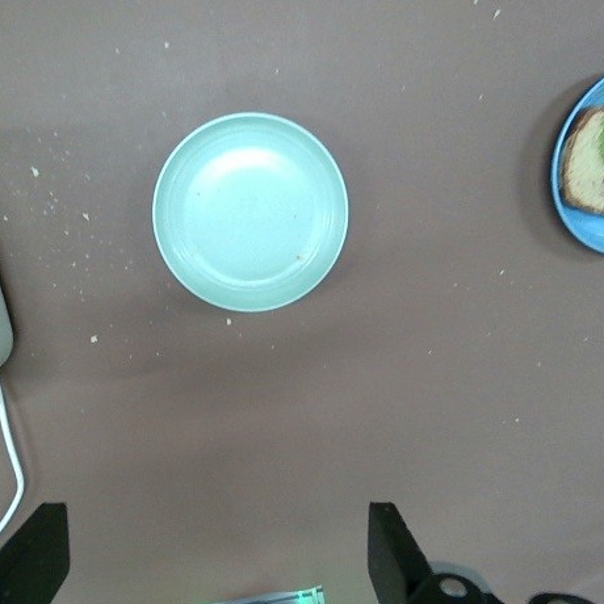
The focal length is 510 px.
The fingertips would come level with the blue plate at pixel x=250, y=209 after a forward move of 382 millimeters.
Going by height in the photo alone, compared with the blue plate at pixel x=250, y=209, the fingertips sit lower.
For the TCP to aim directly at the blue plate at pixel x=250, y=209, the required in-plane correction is 7 millimeters right and 145 millimeters up.
